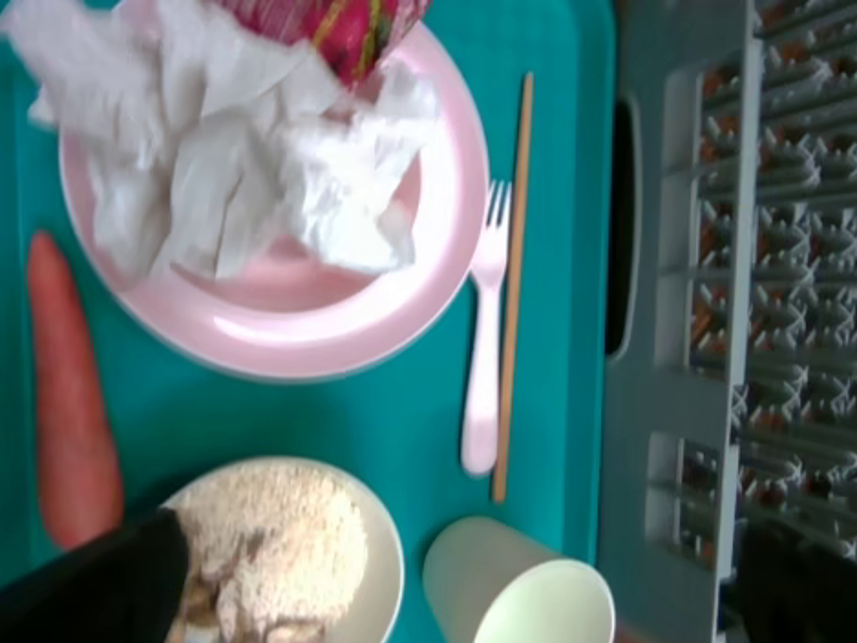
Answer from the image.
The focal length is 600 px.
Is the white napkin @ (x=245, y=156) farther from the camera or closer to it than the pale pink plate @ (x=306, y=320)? Closer.
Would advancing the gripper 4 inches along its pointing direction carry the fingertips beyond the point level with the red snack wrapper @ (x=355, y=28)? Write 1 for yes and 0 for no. 0
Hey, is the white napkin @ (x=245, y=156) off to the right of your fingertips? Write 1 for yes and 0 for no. 0
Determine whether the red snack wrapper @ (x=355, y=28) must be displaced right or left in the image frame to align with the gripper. Right.
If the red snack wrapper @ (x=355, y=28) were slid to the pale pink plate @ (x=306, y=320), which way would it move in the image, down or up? Down.
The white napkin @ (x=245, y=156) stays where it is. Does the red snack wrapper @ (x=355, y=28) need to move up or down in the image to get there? Down.
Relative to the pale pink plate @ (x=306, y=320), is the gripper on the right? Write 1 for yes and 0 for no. 1
